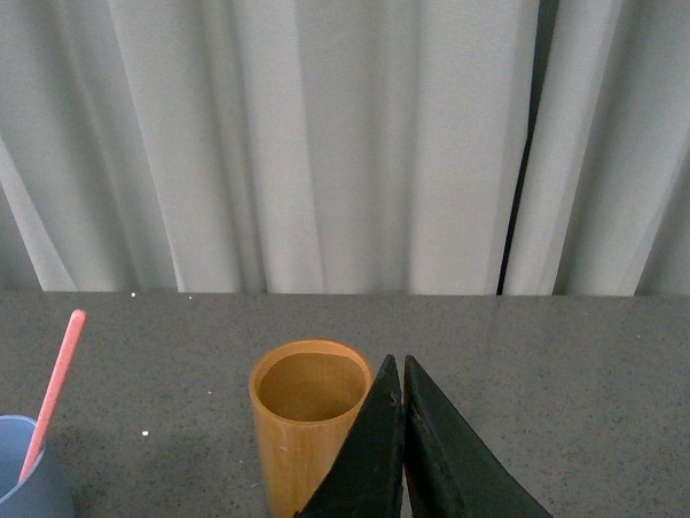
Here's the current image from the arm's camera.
<question>Could you figure out which of point column 323, row 25 and point column 385, row 125 is farther away? Answer in a sentence.</question>
<answer>Of point column 323, row 25 and point column 385, row 125, the one sitting further away is point column 385, row 125.</answer>
<question>What's the straight distance from point column 323, row 25 over to point column 21, row 284, in mm? Answer in a sentence.</question>
<answer>Taking depth into account, point column 323, row 25 and point column 21, row 284 are 577 mm apart.</answer>
<question>I'd like the distance from the camera to point column 117, row 218. I need it in mm. Answer in a sentence.</question>
<answer>The distance from the camera to point column 117, row 218 is 623 mm.</answer>
